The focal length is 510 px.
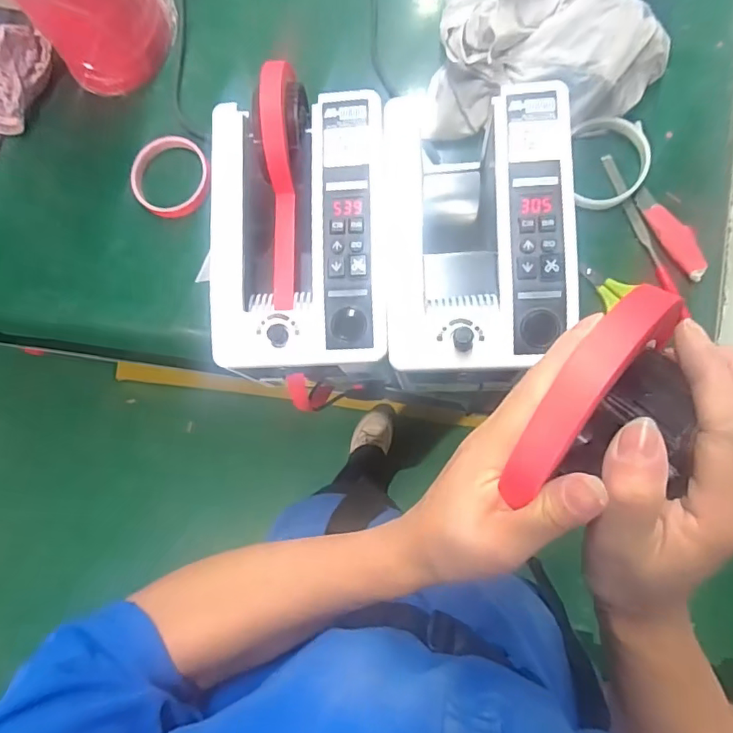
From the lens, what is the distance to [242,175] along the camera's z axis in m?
0.399

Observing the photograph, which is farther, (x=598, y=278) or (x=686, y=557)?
(x=598, y=278)

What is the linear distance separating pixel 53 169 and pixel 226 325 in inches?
13.82

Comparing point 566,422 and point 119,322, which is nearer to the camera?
point 566,422

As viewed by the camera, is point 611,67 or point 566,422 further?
point 611,67

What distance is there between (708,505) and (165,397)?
143.5 centimetres

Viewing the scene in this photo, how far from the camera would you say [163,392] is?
4.711 ft

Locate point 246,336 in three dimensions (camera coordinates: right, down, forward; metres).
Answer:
(-0.090, -0.022, 0.382)

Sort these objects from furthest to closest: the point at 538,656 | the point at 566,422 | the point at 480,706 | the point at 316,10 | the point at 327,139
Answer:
the point at 316,10 → the point at 327,139 → the point at 538,656 → the point at 480,706 → the point at 566,422

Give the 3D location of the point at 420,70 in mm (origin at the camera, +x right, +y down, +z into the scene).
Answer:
(56, -310, 548)

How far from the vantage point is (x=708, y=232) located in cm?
49.7

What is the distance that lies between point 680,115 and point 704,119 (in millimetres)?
21

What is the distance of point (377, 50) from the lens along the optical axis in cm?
55.4

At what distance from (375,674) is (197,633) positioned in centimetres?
10.2

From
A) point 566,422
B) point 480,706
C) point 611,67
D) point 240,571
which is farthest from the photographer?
point 611,67

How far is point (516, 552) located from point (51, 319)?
1.859 feet

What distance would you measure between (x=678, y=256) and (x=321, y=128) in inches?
13.61

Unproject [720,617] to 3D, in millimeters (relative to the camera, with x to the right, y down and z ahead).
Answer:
(781, 556, 1135)

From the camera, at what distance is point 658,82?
1.686 feet

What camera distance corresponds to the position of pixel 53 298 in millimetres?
563

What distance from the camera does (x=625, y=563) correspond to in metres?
0.201

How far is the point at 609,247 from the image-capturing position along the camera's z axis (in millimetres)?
503

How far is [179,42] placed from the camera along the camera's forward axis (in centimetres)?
57.5
